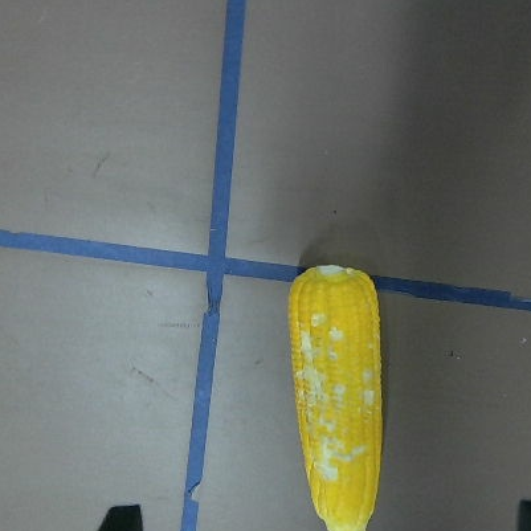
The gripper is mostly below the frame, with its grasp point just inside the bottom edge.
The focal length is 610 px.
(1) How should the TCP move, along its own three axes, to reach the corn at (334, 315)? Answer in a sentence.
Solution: Using the gripper's own axes, the move from the fingertips to the corn at (334, 315) is 0.016 metres right, 0.030 metres up and 0.162 metres forward.
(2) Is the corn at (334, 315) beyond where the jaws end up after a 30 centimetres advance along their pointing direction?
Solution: no
